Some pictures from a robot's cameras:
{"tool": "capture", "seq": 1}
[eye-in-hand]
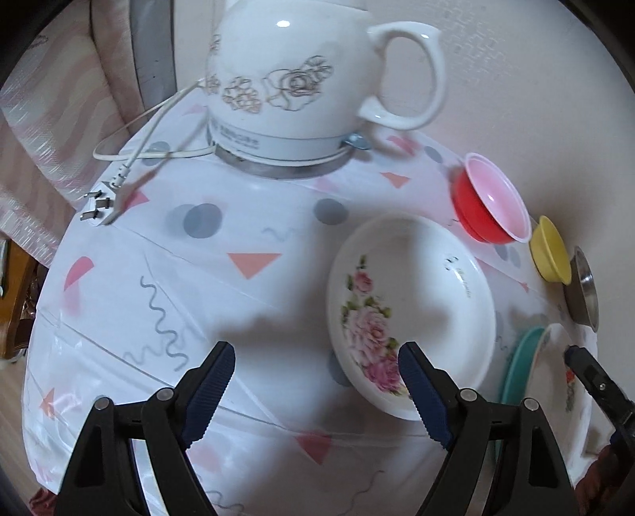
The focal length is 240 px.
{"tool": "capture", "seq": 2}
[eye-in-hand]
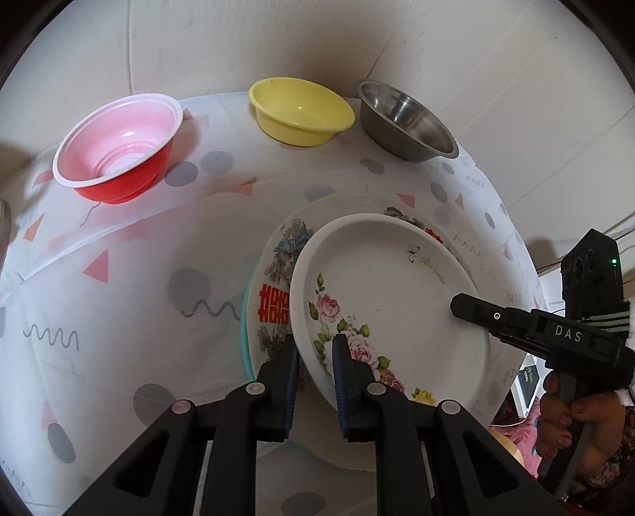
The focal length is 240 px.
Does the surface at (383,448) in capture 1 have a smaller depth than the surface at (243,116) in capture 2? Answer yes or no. yes
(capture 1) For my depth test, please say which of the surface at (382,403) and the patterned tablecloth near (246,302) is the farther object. the patterned tablecloth near (246,302)
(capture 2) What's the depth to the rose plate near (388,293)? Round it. 18cm
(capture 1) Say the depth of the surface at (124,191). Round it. 16cm
